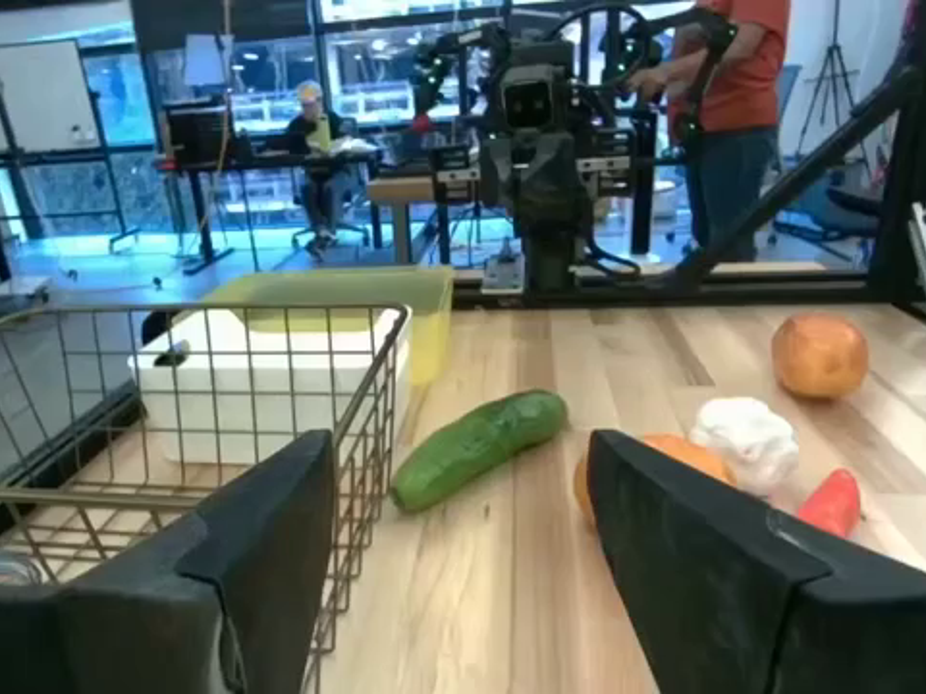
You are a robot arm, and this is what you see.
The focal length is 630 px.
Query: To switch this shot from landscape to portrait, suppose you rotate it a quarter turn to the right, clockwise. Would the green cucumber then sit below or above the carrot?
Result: above
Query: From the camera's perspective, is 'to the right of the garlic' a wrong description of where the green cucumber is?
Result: yes
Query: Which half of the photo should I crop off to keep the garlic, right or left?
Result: left
